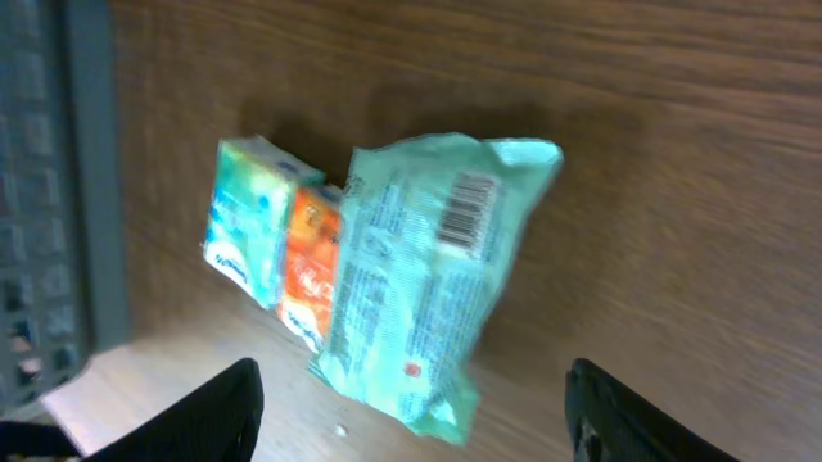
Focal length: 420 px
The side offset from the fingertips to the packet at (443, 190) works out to 1.2 cm to the right.
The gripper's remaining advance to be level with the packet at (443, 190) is 5.9 cm.
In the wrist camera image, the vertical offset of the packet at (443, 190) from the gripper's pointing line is 2.5 cm up.
